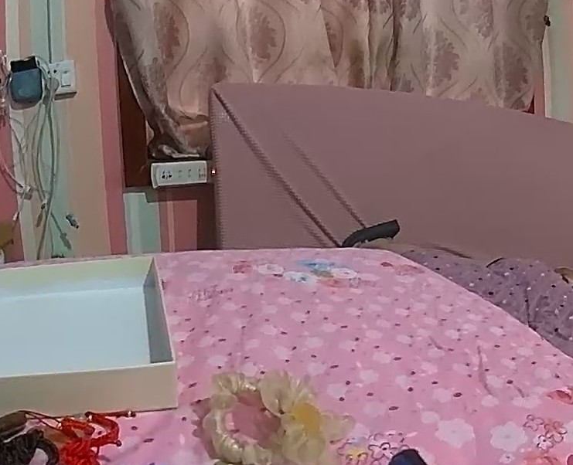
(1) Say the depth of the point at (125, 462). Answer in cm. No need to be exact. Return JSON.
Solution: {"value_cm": 22}
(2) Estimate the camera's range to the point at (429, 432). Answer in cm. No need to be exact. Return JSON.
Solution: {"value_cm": 26}
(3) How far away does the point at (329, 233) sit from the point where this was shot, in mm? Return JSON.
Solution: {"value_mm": 1215}
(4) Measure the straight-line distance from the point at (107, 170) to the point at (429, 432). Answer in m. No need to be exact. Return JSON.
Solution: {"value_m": 1.09}
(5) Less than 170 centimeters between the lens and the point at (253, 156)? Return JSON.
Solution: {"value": true}
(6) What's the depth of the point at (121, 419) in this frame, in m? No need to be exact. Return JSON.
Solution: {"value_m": 0.27}
